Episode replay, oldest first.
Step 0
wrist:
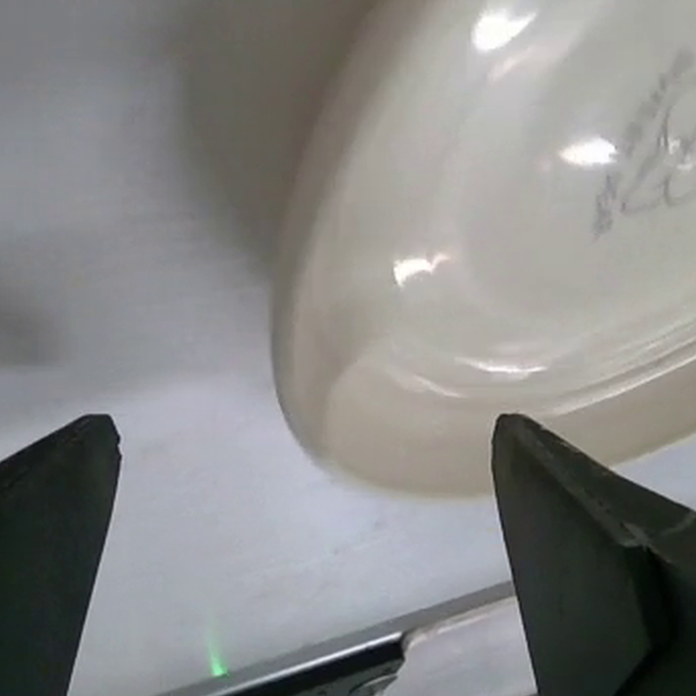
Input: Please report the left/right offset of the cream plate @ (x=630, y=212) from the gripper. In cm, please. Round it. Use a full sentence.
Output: The lateral shift required before the jaws line up with the cream plate @ (x=630, y=212) is 7 cm right.
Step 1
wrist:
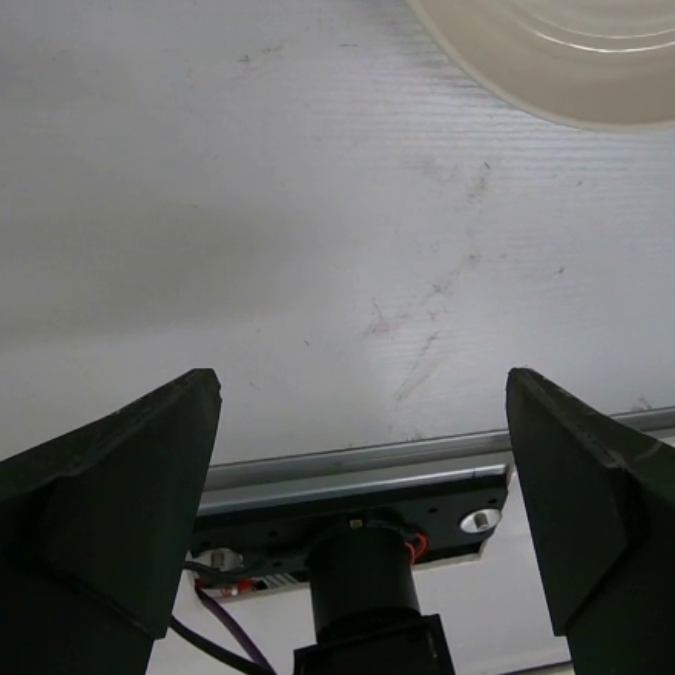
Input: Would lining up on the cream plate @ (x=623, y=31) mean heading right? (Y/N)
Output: Y
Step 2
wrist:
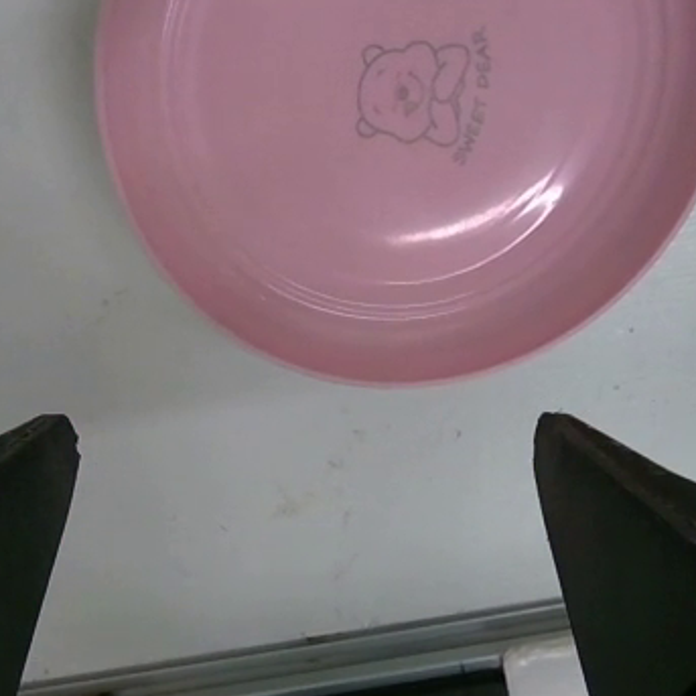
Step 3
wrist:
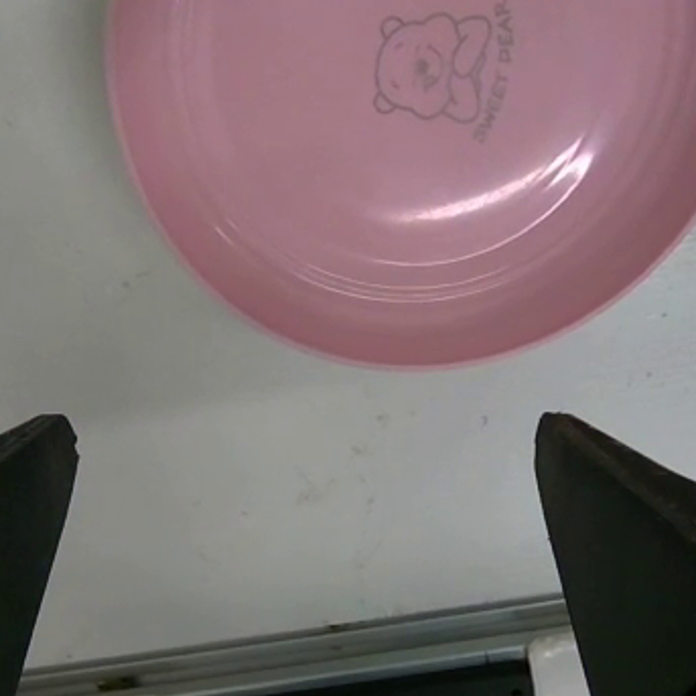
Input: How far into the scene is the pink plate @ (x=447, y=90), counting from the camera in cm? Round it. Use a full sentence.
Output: The pink plate @ (x=447, y=90) is at a depth of 26 cm.
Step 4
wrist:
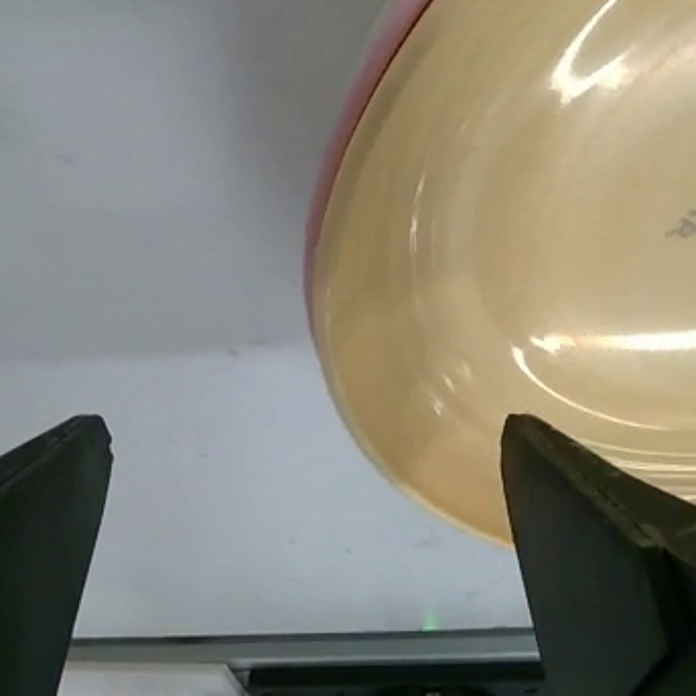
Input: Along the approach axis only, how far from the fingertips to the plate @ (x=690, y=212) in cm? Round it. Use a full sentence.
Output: Measured along the approach axis, the fingertips are short of the plate @ (x=690, y=212) by 3 cm.
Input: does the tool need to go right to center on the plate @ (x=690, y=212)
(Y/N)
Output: Y
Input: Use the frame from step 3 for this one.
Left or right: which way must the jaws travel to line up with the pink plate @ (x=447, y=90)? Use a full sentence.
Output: To bring the tool in line with the pink plate @ (x=447, y=90), nudge it right.
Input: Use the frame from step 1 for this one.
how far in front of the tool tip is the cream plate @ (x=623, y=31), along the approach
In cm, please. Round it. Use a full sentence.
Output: The approach depth from the fingertips to the cream plate @ (x=623, y=31) is about 11 cm.
